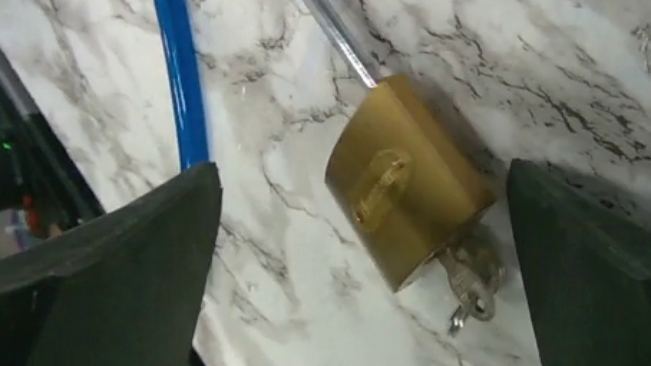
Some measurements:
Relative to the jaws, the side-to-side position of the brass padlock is 0.012 metres right.
